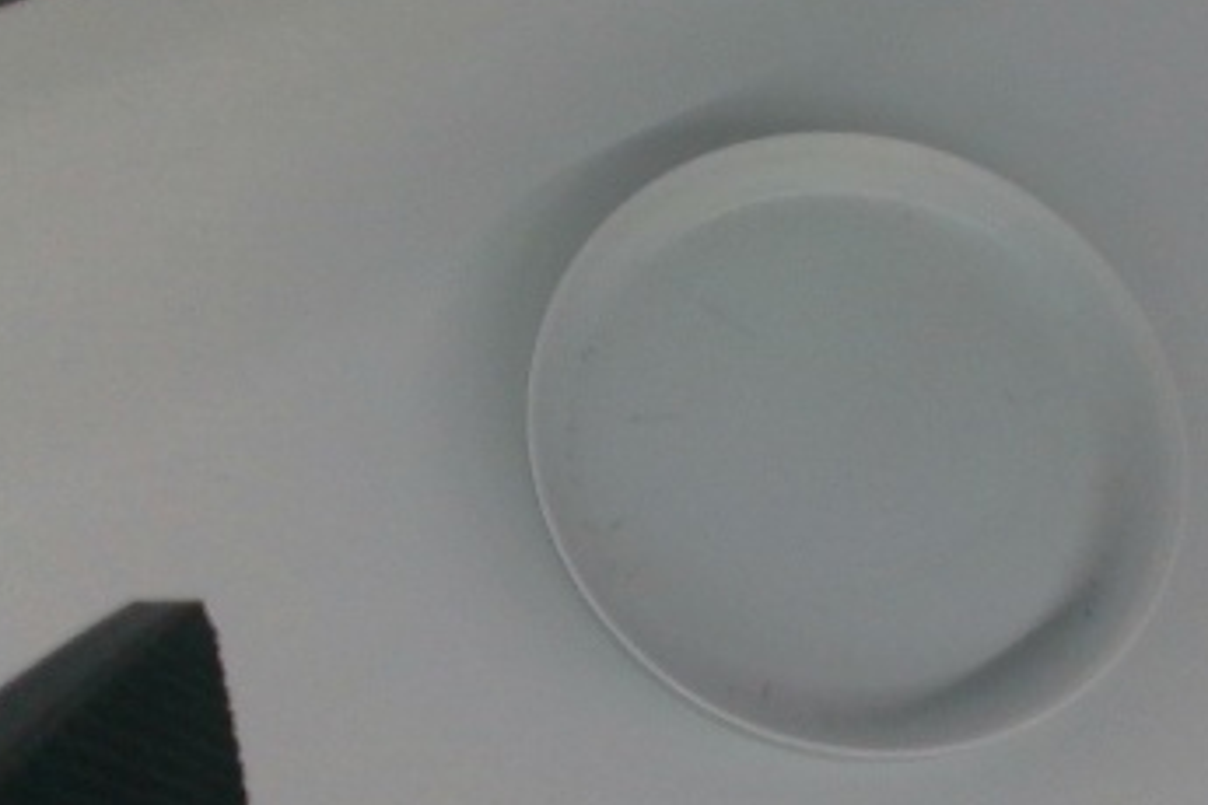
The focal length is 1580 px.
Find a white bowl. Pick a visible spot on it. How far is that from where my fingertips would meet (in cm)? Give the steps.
Where the fingertips would meet: pixel (851, 689), depth: about 11.9 cm
White bowl: pixel (856, 442), depth: about 45.8 cm
Forward = object depth - fingertip depth = 45.8 - 11.9 = 33.9 cm
Right of the fingertips: about 1.2 cm
Down from the fingertips: about 1.0 cm
Distance = sqrt(forward^2 + right^2 + down^2) = sqrt(33.9^2 + 1.2^2 + 1.0^2) = 33.9 cm
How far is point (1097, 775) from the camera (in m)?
0.43
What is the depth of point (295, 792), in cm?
39.2
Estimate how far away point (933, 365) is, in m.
0.47
